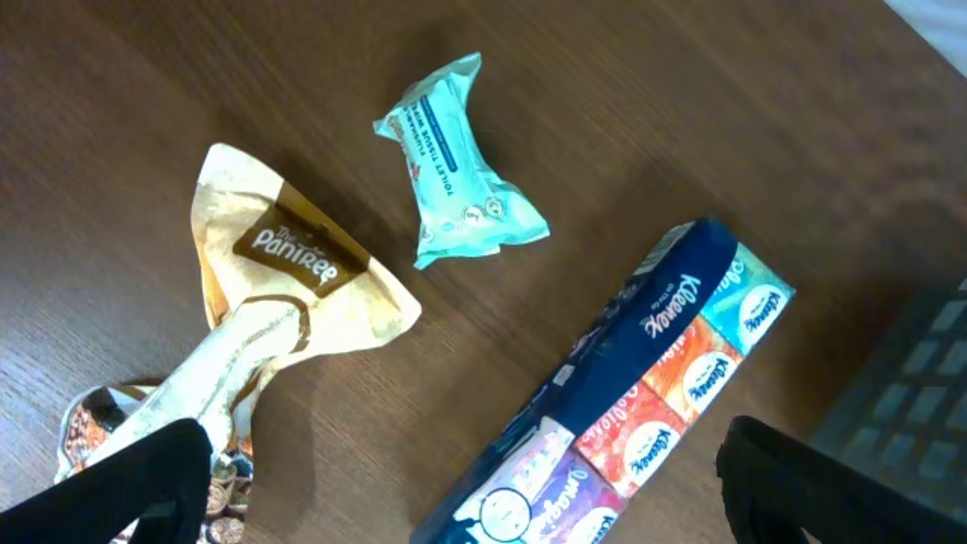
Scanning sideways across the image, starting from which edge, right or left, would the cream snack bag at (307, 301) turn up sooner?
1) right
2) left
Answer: 2) left
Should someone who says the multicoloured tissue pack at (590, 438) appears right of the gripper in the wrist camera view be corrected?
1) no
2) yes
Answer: 1) no
